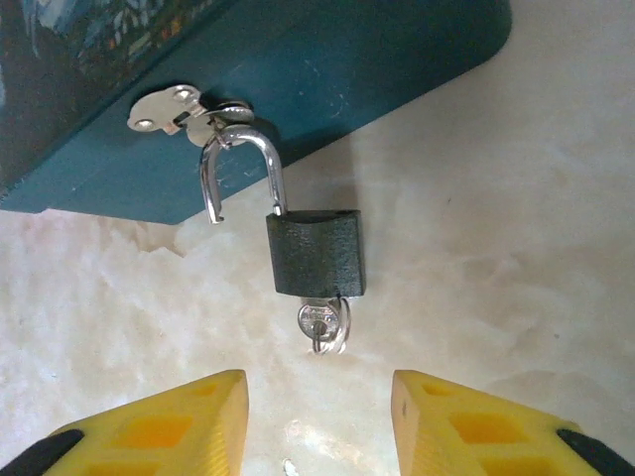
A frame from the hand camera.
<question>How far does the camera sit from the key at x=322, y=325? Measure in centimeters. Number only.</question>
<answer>13.5</answer>
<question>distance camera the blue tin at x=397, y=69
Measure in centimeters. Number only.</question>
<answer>11.5</answer>
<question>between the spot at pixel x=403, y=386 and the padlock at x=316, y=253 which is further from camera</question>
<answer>padlock at x=316, y=253</answer>
